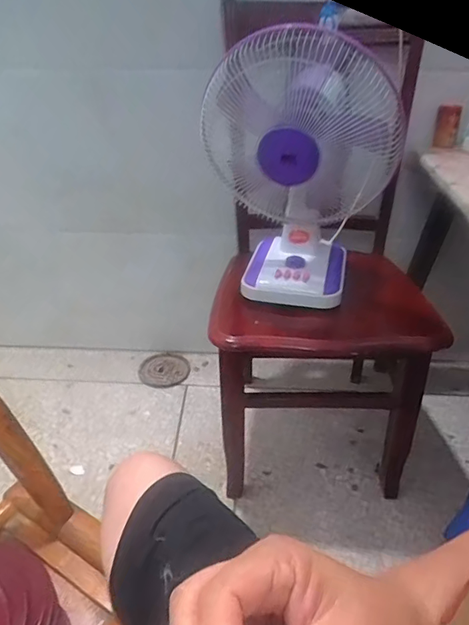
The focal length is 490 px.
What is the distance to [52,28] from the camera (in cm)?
133.3

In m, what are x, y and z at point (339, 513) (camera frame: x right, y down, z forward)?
(0.229, 0.438, 1.073)

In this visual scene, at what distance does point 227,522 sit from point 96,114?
4.004 feet

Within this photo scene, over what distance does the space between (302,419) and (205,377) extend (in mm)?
327

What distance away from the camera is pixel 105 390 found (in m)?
1.417

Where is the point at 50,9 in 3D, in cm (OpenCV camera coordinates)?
(-48.2, -79.6, 129.2)

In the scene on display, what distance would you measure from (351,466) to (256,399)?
0.359 m

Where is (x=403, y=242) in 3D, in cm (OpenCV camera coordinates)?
(41.1, -16.9, 119.6)

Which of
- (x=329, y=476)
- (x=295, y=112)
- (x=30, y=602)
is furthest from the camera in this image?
(x=329, y=476)

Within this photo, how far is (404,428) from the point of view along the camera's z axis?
0.963 meters

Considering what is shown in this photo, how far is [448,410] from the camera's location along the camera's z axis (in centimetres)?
128.9

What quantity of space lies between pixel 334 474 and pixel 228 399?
368 millimetres

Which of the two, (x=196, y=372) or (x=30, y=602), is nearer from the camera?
(x=30, y=602)

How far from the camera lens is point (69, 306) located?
1.658 meters

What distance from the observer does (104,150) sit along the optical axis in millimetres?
1434

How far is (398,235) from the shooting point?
46.28 inches

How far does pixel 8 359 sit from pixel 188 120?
0.920 metres

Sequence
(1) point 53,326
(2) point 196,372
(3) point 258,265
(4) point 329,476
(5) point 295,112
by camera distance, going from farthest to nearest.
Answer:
(1) point 53,326
(2) point 196,372
(4) point 329,476
(3) point 258,265
(5) point 295,112

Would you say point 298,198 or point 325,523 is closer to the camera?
point 298,198

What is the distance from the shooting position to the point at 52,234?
1.617 meters

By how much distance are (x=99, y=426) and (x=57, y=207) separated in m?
0.725

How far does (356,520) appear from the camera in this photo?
41.71 inches
